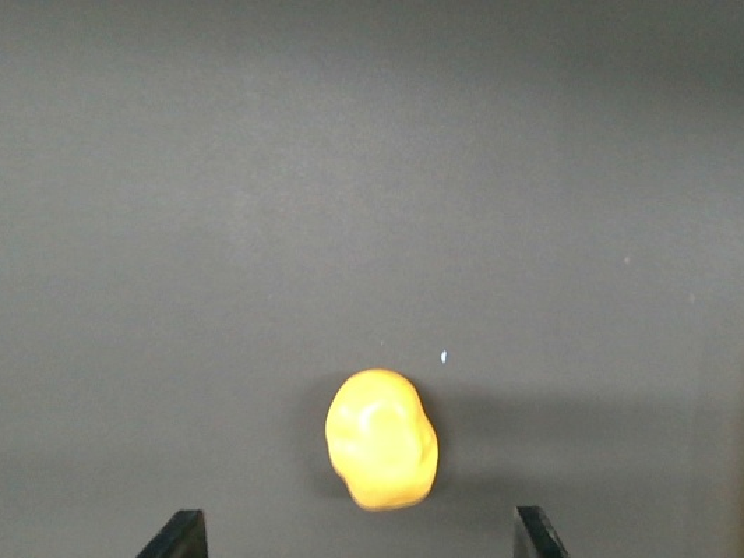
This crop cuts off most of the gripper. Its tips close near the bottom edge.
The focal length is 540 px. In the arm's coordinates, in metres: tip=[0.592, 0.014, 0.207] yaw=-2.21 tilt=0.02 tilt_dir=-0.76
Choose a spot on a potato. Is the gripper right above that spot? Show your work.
Potato: at (381, 458)
Where the gripper would land: (379, 426)
Offset right in the image ≈ 0.001 m
Offset up in the image ≈ -0.020 m
Image right, in the arm's axes = (cos(yaw), sin(yaw)) = (cos(-2.21), sin(-2.21)) = (-0.597, -0.803)
Image up, in the arm's axes = (-sin(yaw), cos(yaw)) = (0.803, -0.597)
Move = offset right × image right + offset up × image up = 0.001 × (-0.597, -0.803) + (-0.020) × (0.803, -0.597) = (-0.017, 0.011) m
New position = tip + move = (0.592, 0.014) + (-0.017, 0.011) = (0.575, 0.025) m
Distance to move = √((-0.017)² + 0.011²) = 0.02025 m
Lined up (within 0.02 m)? 0.02025 ≥ 0.02, so no
